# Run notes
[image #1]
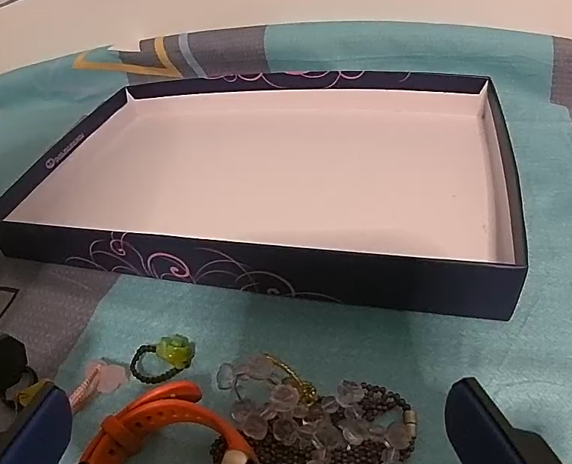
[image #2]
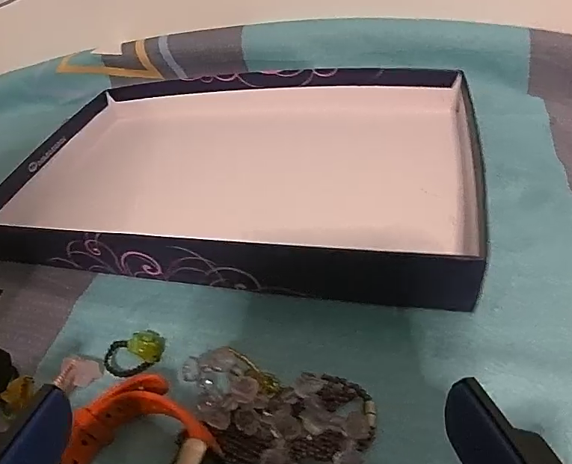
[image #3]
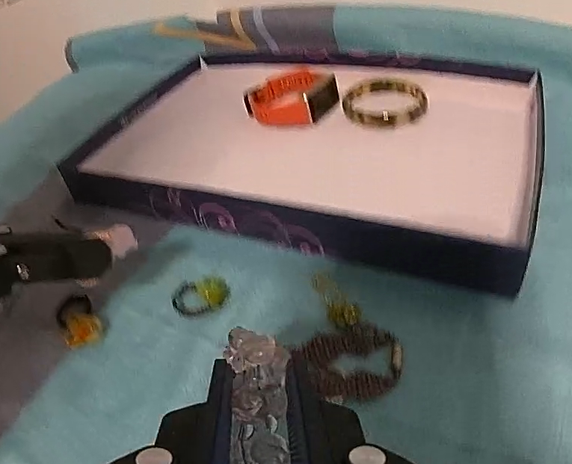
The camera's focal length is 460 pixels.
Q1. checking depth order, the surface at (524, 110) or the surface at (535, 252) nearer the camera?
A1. surface at (535, 252)

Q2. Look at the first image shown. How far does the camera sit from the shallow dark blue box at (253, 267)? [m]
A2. 0.194

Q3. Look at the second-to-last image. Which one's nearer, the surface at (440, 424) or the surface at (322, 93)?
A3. surface at (440, 424)

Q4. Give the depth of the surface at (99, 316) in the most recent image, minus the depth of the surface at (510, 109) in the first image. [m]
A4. -0.082

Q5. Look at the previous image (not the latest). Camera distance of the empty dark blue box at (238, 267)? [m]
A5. 0.198

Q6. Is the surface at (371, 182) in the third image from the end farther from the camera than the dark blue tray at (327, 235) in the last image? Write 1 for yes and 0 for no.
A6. 1

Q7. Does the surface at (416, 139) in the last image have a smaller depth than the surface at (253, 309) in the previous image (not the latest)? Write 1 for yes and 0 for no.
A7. 0

